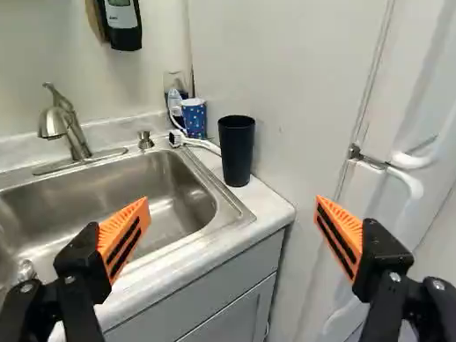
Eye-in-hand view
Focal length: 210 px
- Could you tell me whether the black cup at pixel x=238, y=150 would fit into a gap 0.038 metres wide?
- no
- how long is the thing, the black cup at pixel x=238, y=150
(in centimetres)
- I'd put the black cup at pixel x=238, y=150 at 18.1 centimetres.
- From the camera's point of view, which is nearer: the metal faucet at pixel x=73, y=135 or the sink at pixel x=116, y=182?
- It looks like the metal faucet is nearer.
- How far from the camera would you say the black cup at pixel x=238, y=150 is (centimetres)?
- Around 48.0 centimetres.
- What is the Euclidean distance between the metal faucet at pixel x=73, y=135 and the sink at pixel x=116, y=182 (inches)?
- ~7.3 inches
